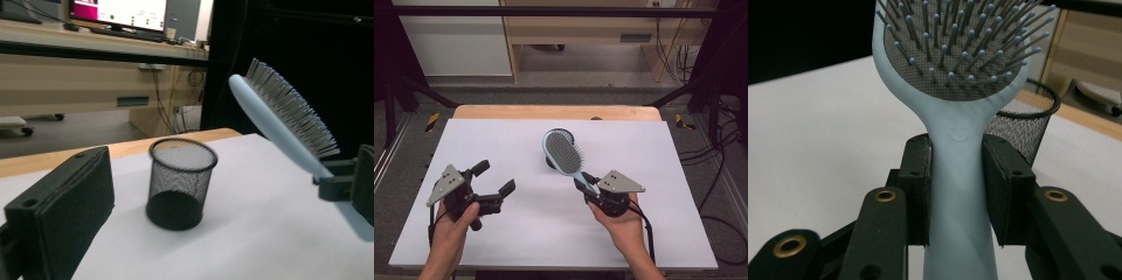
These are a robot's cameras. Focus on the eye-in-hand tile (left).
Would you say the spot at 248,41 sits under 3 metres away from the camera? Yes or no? yes
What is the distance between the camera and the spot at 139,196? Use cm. Around 39.2 centimetres.
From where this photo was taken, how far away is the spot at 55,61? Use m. About 1.296 metres.
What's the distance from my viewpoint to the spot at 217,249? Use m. About 0.315 metres from the camera.
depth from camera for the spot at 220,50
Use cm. 149.6 centimetres, roughly.
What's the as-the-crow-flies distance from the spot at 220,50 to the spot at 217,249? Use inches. Approximately 53.8 inches.
